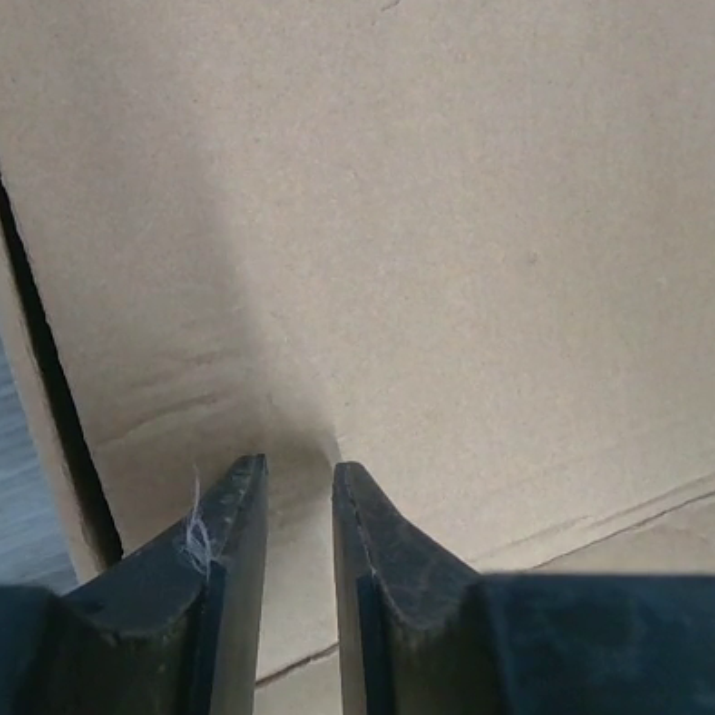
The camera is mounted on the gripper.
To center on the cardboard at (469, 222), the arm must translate right.
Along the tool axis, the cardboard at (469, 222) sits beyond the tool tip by 46mm.
